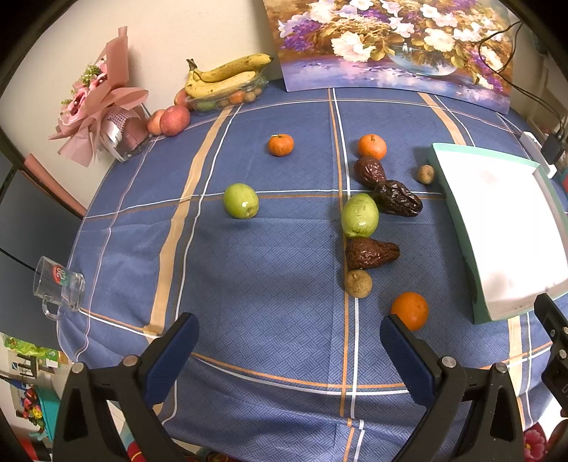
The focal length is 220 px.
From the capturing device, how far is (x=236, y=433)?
0.504 feet

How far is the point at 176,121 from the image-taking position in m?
0.375

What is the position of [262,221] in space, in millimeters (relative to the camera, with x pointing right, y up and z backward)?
(-29, 33, -252)

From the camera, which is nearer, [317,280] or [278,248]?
[317,280]

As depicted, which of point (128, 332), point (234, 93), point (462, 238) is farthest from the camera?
point (234, 93)

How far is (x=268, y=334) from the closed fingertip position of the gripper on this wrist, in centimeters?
8.4

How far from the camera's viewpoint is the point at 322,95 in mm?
350

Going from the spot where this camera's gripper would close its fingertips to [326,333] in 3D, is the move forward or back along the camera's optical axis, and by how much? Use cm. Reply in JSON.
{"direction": "forward", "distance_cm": 5.7}

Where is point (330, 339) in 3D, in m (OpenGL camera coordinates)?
(0.040, -0.082, -0.184)

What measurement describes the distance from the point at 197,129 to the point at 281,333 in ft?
1.419

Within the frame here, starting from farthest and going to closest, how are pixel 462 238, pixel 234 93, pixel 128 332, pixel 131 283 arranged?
pixel 234 93 > pixel 131 283 > pixel 128 332 > pixel 462 238

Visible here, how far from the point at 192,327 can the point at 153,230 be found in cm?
25.9

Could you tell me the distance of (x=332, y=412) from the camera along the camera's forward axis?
152 millimetres

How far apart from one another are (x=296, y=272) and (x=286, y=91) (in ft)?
1.316

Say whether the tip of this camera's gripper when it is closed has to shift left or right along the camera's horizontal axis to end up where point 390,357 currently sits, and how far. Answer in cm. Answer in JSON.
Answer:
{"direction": "right", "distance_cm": 5.1}

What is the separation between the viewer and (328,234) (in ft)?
0.751

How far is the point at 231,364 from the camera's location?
19.1 cm

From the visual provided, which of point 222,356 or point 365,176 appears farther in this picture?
point 365,176

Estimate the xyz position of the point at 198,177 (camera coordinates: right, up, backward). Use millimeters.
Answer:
(-141, 114, -311)

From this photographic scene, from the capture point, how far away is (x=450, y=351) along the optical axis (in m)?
0.150

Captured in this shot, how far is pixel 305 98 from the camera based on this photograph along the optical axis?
35.3 centimetres

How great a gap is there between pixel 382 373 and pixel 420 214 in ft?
0.575

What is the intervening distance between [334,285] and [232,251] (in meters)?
0.119

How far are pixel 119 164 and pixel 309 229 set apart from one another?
0.581 meters

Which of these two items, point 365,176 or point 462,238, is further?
point 365,176

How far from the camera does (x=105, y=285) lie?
27.3 centimetres

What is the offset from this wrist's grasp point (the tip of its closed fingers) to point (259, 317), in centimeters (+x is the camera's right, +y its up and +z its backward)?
(-2.7, -3.2, -7.6)
